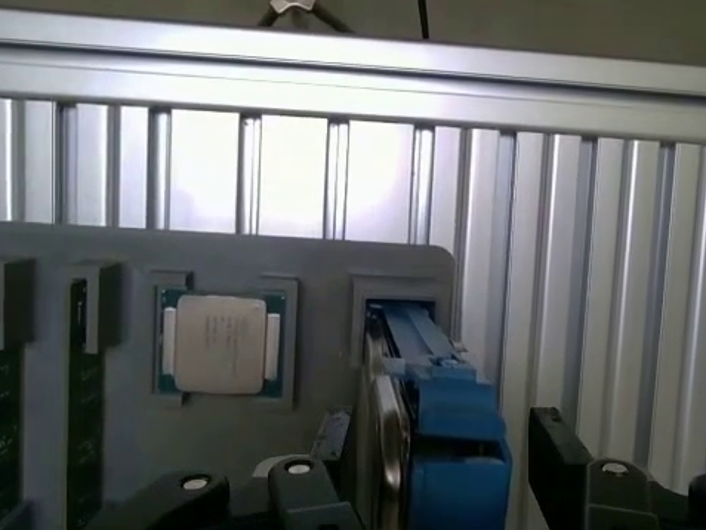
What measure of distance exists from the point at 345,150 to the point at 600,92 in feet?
0.409

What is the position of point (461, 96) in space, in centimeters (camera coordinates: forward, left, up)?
(26.6, -5.0, 7.8)

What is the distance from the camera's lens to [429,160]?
0.269m

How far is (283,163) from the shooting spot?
26.7cm

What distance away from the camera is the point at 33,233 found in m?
0.260

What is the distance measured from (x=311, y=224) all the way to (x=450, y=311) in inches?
2.97

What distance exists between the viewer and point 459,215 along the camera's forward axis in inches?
10.69

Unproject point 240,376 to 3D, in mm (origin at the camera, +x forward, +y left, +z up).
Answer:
(255, 48, -48)

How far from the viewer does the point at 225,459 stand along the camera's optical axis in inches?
10.73

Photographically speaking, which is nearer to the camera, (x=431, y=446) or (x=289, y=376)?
(x=431, y=446)

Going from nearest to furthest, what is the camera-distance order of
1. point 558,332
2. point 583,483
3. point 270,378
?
1. point 583,483
2. point 270,378
3. point 558,332

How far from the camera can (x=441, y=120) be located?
26.7cm

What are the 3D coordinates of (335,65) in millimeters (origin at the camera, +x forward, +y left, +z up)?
(263, 8, 90)

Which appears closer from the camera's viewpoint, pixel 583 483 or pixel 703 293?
pixel 583 483

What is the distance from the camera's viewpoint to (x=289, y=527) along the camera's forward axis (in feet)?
0.283

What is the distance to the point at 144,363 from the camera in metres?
0.266

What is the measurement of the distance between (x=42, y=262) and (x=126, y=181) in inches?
1.93

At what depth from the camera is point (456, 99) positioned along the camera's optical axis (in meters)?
0.266

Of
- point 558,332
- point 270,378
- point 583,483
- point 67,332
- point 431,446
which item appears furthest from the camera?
point 558,332

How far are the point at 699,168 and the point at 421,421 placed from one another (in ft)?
0.757

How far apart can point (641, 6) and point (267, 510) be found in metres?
1.112

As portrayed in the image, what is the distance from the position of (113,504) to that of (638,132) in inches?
11.78
